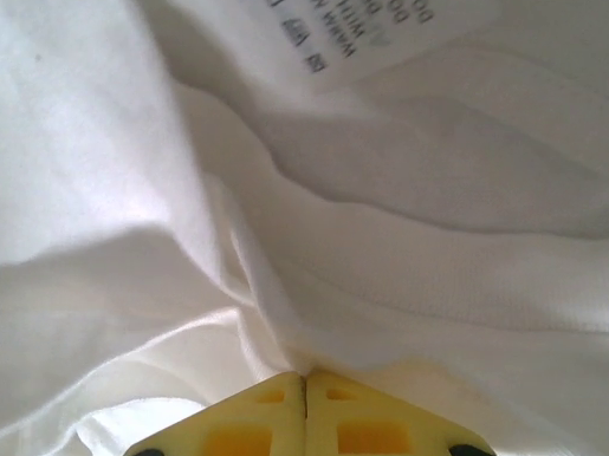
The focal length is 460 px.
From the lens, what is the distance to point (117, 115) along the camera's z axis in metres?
0.112

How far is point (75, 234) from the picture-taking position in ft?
0.456

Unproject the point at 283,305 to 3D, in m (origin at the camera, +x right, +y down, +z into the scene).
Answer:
(-0.005, 0.018, 0.110)

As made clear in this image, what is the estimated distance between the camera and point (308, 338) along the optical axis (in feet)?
0.352

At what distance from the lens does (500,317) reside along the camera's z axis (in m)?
0.093

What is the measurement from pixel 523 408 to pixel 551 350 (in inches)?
0.55

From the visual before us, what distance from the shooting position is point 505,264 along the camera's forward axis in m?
0.091

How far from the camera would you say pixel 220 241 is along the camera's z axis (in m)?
0.114

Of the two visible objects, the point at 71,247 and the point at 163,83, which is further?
the point at 71,247

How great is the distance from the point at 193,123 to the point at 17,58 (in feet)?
0.184

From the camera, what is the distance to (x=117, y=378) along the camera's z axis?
0.147 metres

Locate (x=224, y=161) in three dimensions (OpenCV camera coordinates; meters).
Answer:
(-0.019, -0.015, 0.106)

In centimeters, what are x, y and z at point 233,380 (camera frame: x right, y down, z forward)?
(-2.0, 4.2, 12.8)

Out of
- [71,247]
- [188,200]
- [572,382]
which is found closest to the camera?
[572,382]

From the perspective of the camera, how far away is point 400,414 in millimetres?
73

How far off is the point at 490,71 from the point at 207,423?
0.071 m

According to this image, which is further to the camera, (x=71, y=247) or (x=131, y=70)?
(x=71, y=247)

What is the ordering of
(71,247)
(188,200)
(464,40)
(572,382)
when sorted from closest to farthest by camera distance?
(464,40)
(572,382)
(188,200)
(71,247)

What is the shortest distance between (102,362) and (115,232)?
4.7cm

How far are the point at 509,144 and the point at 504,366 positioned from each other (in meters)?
0.046

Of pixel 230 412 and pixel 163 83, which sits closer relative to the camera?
pixel 230 412

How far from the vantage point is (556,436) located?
0.310 feet

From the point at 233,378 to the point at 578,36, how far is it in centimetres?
11.0
